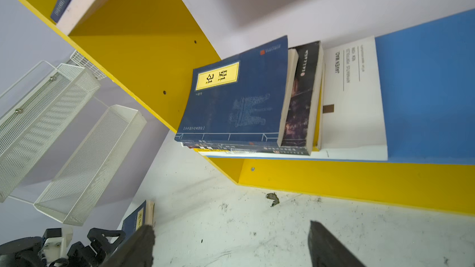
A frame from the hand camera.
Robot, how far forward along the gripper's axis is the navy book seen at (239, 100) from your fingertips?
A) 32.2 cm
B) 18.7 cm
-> B
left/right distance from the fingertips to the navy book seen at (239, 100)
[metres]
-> Right by 0.018 m
